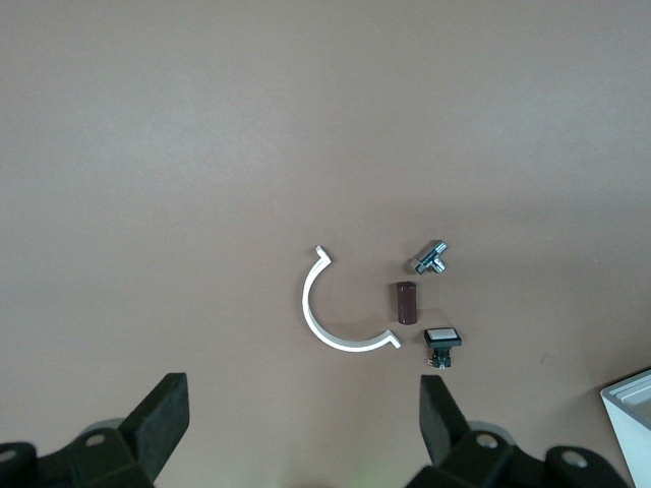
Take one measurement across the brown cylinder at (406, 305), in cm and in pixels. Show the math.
Physical size ≈ 6.5 cm
Edge pixels: (406, 281), (407, 324)
Size in the image = √((407 - 406)² + (324 - 281)²) = 43 px
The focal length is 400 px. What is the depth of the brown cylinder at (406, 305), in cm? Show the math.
Depth = focal length · physical size / size in the image = 400 · 6.5 / 43 = 60.5 cm
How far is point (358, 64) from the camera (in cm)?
55.2
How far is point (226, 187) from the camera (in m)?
0.583
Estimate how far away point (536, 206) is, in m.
0.593
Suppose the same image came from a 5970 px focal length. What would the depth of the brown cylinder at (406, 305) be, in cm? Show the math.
Depth = focal length · physical size / size in the image = 5970 · 6.5 / 43 = 902.4 cm
